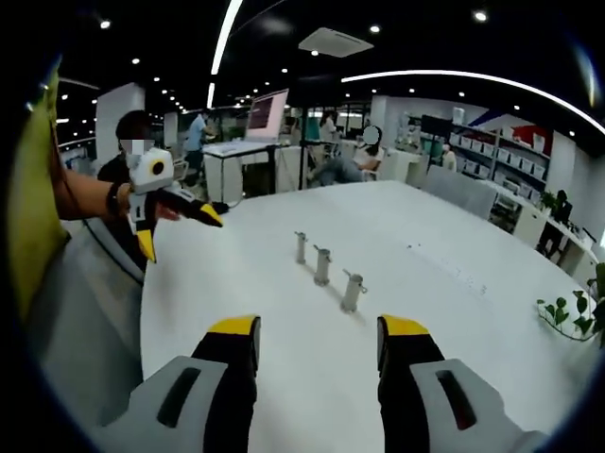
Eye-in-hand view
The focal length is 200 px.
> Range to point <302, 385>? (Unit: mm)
180
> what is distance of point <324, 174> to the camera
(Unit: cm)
216.6
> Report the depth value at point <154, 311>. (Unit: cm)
23.6
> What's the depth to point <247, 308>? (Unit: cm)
28.0
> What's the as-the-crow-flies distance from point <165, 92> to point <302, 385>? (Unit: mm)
6353
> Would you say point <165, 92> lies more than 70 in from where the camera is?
Yes
